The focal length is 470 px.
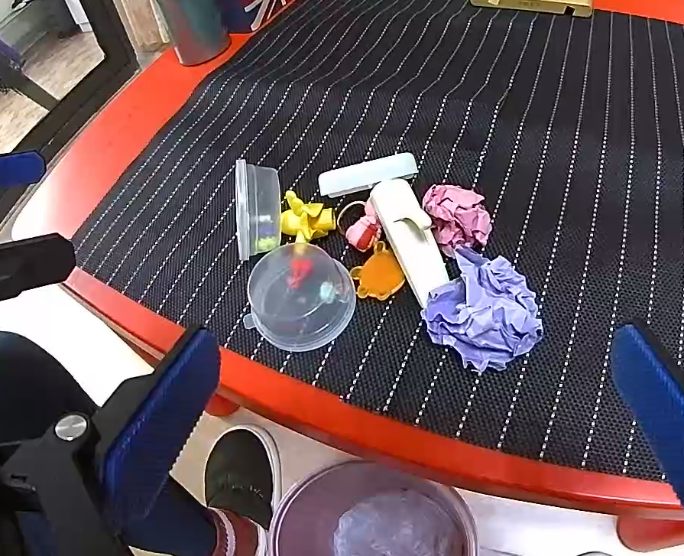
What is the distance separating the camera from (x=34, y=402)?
0.292 m

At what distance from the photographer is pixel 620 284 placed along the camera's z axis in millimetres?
225

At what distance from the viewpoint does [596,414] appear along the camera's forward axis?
19.5 centimetres

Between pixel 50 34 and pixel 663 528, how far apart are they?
3.246 m

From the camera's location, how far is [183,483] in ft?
2.353

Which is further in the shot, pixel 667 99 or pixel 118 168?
pixel 118 168

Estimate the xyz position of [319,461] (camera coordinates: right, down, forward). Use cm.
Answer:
(-4.1, 28.5, 69.2)

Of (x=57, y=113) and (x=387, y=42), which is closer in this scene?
(x=387, y=42)

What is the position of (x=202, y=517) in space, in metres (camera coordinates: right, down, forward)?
(-0.168, 0.282, 0.484)

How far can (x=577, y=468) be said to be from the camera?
18.4 centimetres

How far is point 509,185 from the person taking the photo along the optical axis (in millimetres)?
281

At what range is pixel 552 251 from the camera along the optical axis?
248mm

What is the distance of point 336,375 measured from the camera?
0.241m

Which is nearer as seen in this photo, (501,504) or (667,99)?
(667,99)

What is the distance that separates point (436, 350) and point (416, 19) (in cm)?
34.9

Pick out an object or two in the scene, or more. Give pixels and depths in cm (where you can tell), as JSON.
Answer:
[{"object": "clear round tub", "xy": [303, 301]}, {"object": "pink paper ball", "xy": [457, 211], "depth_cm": 24.1}, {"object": "bin", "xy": [375, 550], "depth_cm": 56.3}, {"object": "purple paper ball", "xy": [487, 305], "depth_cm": 20.7}]

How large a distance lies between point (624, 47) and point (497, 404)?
340 mm

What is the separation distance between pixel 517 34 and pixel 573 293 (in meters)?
0.276
